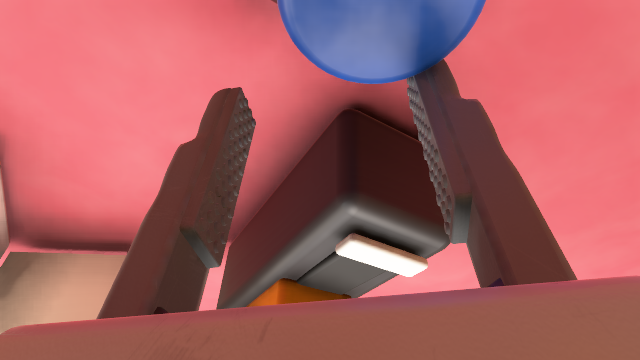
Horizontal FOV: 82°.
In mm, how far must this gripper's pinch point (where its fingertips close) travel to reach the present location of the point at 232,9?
49

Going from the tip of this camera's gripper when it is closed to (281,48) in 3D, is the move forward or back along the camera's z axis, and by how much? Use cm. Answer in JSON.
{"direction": "forward", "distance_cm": 2.4}

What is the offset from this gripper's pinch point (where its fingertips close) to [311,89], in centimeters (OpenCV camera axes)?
(-0.6, -0.7, 4.0)

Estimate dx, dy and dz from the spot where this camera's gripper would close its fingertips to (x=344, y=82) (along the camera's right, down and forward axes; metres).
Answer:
(0.009, -0.009, 0.036)

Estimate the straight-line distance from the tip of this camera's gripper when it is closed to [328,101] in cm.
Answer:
4.5

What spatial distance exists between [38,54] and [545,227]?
0.197m

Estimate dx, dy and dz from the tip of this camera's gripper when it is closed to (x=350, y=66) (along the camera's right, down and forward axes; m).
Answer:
(0.006, 0.003, -0.027)

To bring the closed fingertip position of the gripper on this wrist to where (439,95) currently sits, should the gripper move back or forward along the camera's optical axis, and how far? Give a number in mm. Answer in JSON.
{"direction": "back", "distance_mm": 34}

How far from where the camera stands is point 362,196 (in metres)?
0.141

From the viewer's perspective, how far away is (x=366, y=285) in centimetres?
19.0

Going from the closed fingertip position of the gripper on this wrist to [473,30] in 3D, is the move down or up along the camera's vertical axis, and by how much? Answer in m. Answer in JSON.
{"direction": "up", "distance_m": 0.024}

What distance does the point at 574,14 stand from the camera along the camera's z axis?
0.140m

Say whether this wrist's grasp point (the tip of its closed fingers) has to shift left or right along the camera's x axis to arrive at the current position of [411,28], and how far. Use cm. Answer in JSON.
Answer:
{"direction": "right", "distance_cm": 2.1}

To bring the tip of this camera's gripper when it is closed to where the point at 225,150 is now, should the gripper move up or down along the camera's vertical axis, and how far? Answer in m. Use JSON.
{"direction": "down", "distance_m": 0.027}

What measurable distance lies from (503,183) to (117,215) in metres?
0.255

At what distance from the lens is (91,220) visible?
0.857 feet

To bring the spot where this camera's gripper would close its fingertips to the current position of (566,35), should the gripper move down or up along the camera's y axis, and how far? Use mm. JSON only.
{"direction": "up", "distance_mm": 22}

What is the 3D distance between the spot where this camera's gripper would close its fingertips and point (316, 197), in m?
0.052

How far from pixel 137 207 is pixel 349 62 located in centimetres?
20.1

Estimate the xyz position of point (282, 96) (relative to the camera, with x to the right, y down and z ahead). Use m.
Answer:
(-0.018, -0.039, 0.174)
